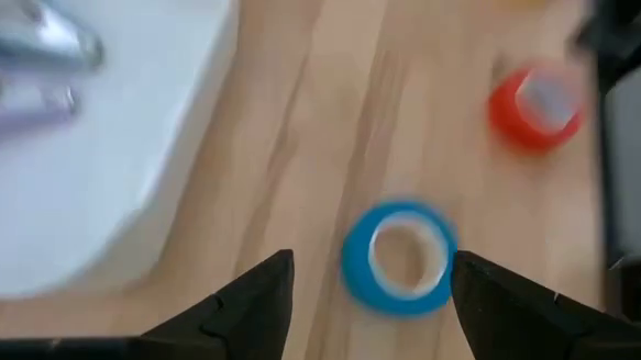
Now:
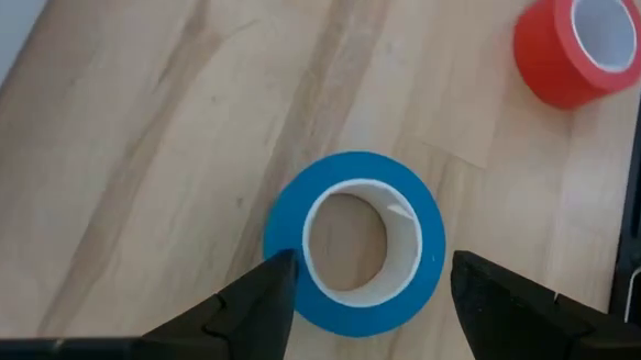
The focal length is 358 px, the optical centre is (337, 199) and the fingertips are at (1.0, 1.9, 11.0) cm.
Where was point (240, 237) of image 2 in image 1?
[325, 269]
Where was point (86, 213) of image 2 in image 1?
[230, 265]
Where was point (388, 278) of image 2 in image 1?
[426, 281]
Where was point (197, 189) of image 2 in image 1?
[294, 239]
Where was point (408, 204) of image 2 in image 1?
[431, 233]
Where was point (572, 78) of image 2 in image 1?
[531, 134]
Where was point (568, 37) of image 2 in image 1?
[522, 110]
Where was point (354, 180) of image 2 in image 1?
[394, 219]
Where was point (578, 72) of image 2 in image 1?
[535, 131]
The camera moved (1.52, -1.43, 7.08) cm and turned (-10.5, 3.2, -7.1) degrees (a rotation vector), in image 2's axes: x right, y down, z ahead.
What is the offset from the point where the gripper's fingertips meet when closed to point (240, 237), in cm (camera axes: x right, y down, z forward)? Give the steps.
Same point in image 1: (325, 269)
Lens distortion: small
With the camera's turn undone = (325, 269) rotated by (10.5, -3.2, 7.1) degrees = (301, 200)
Parallax in x = 301 − 240 = 61 px
Pixels from centre = 301 − 337 = -36 px
Depth = (focal length × move right − pixels from centre × move ahead) ÷ parallax = (358 × 1.52 − (-36) × 7.08) ÷ 61 = (544.16 − (-254.88)) ÷ 61 = 799.04 ÷ 61 = 13.1 cm
Right of the camera = (x − centre x) × depth ÷ focal length = (240 − 337) × 13.1 ÷ 358 = -3.5 cm
Down from the camera = (y − centre y) × depth ÷ focal length = (237 − 199) × 13.1 ÷ 358 = 1.4 cm
From the fingertips = (right, down, depth) − fingertips = (-3.5, 1.4, 13.1) − (1.0, 1.9, 11.0) = (-4.5, -0.5, 2.1) cm
Would the fingertips close on that exact spot? no
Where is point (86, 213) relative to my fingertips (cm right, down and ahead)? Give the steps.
Same point in image 1: (230, 265)
Lens distortion: small
With the camera's turn undone = (230, 265) rotated by (10.5, -3.2, 7.1) degrees = (206, 184)
Parallax in x = 206 − 86 = 120 px
Pixels from centre = 206 − 337 = -131 px
Depth = (focal length × move right − pixels from centre × move ahead) ÷ parallax = (358 × 1.52 − (-131) × 7.08) ÷ 120 = (544.16 − (-927.48)) ÷ 120 = 1471.64 ÷ 120 = 12.3 cm
Right of the camera = (x − centre x) × depth ÷ focal length = (86 − 337) × 12.3 ÷ 358 = -8.6 cm
Down from the camera = (y − centre y) × depth ÷ focal length = (213 − 199) × 12.3 ÷ 358 = 0.5 cm
From the fingertips = (right, down, depth) − fingertips = (-8.6, 0.5, 12.3) − (1.0, 1.9, 11.0) = (-9.6, -1.4, 1.3) cm
Would the fingertips close on that exact spot? no
